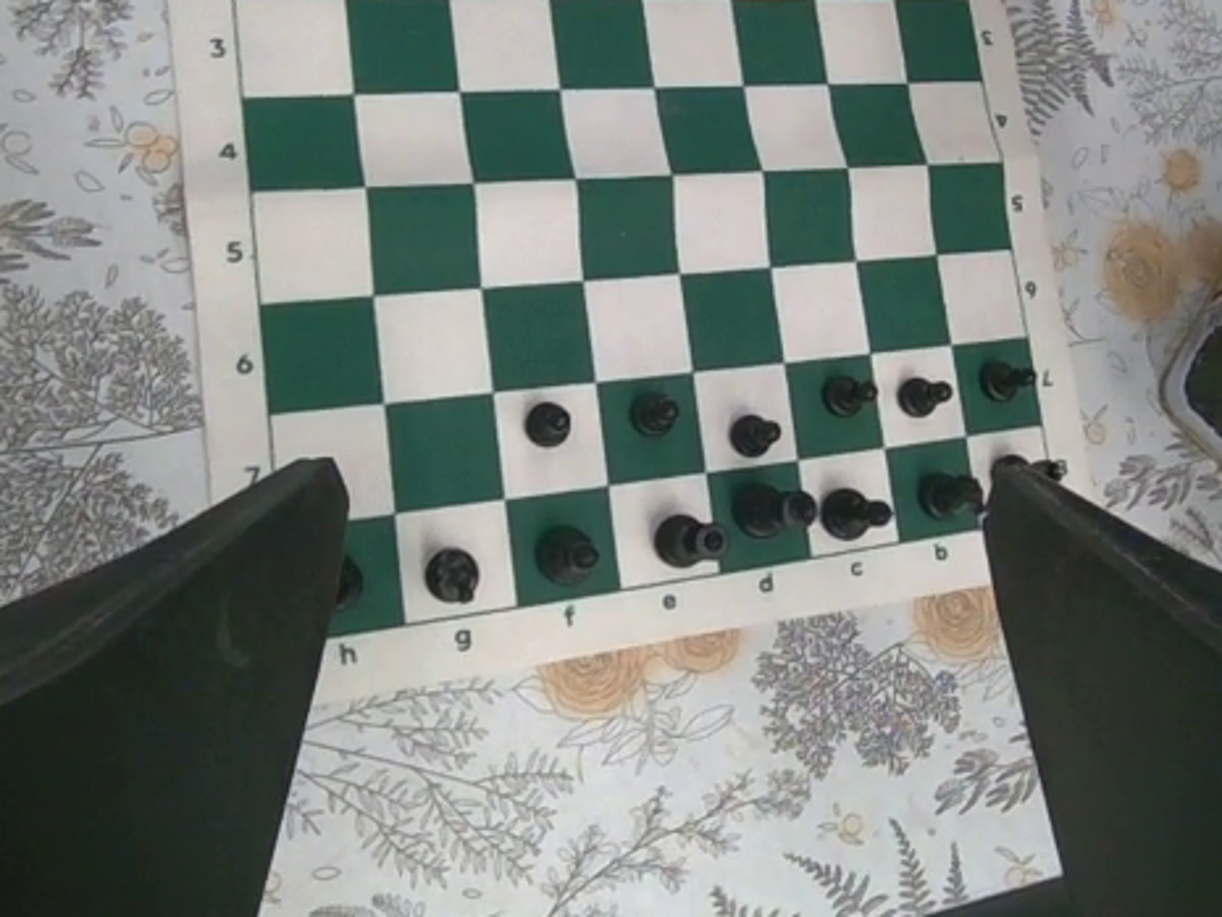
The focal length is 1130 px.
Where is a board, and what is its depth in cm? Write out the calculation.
Pixel: (568, 190)
Endpoints: (189, 233), (1019, 95)
Size in pixels = sqrt((1019 - 189)^2 + (233 - 95)^2) = 841 px
Actual size ≈ 33.4 cm
Distance from the camera = focal length * actual size / size in pixels = 1130 * 33.4 / 841 = 44.9 cm
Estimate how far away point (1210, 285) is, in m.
0.506
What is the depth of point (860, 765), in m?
0.416
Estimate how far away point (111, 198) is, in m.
0.364
